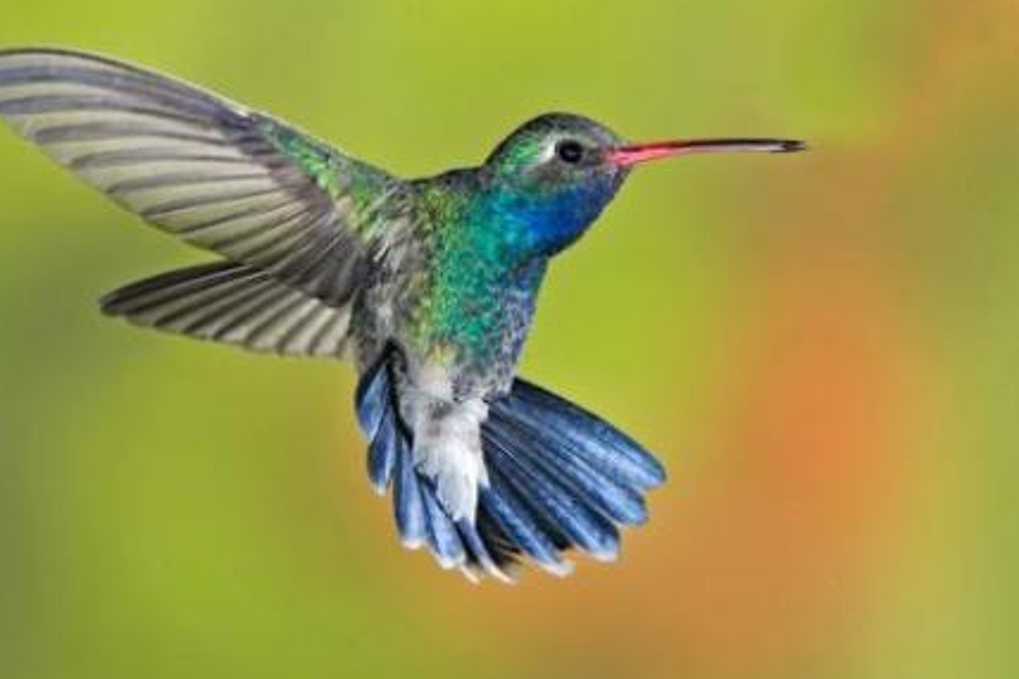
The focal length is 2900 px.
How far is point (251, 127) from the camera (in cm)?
30.6
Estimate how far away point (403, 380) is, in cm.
31.6
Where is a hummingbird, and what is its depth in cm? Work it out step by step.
Position in the image: (372, 284)
Endpoints: (15, 48), (658, 484)
Size in pixels = sqrt((658 - 15)^2 + (484 - 48)^2) = 777 px
Physical size: about 8.4 cm
Distance from the camera = focal length * physical size / size in pixels = 2900 * 8.4 / 777 = 31.4 cm
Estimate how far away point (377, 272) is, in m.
0.317
